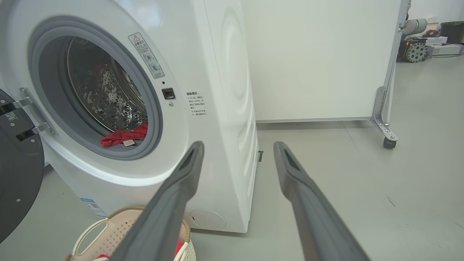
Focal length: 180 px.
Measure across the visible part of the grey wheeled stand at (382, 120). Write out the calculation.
Actual size ~ 24.7 cm
Edges: (376, 94), (389, 148)
Size in the image = sqrt((389 - 376)**2 + (148 - 94)**2) = 56 px
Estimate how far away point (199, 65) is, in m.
0.274
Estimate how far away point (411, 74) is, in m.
1.362
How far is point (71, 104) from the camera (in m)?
0.459
